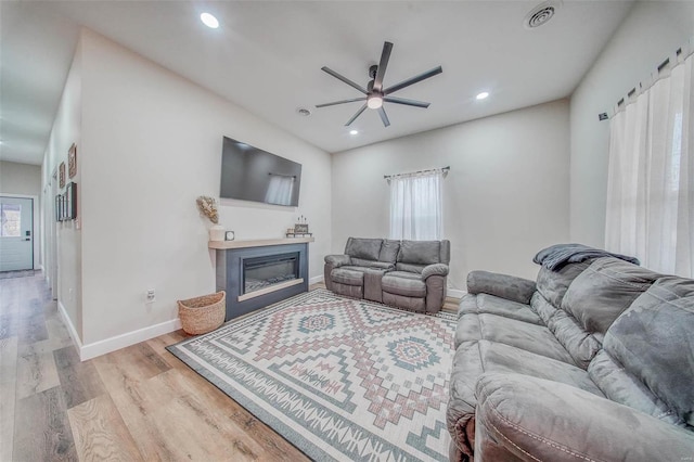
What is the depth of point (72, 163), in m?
2.244
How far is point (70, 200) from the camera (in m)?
2.176
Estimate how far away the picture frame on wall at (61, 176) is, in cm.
272.7
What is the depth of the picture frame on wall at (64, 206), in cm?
250.6
